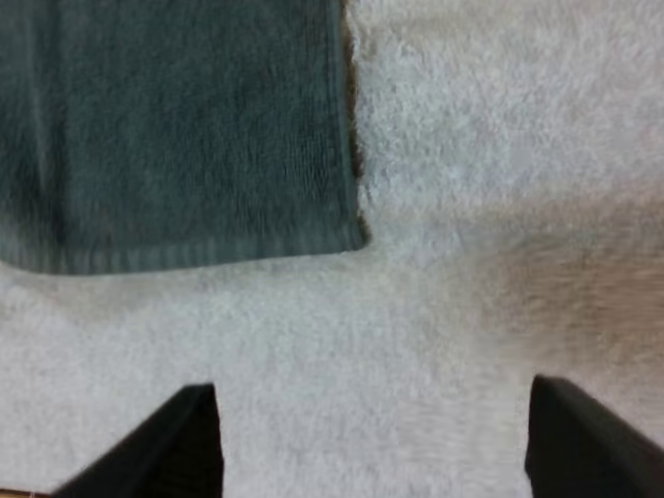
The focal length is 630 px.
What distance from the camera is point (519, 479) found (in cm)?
25.8

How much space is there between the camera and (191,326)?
0.32m

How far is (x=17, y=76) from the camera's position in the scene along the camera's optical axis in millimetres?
341

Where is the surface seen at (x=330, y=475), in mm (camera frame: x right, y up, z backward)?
(-4, -100, -294)

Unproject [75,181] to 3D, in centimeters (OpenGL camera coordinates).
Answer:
(-13.8, 4.1, -33.2)

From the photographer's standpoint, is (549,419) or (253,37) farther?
(253,37)

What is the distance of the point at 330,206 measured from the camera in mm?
276

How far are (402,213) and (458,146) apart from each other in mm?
35

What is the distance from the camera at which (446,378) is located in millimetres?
265

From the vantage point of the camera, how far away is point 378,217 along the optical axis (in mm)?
269

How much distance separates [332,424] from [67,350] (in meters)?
0.16

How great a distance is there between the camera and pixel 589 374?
24.3 cm

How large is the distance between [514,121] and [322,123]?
0.263ft

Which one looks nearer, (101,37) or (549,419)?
(549,419)

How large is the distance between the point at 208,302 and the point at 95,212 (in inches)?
3.10

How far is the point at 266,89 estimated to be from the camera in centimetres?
28.1

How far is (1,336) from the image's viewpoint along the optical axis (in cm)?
37.3

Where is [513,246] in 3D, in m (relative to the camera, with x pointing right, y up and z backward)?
(0.068, 0.005, -0.249)

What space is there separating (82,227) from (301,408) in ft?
0.49

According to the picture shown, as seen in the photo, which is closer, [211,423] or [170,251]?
[211,423]

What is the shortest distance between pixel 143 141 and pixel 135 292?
0.08 meters
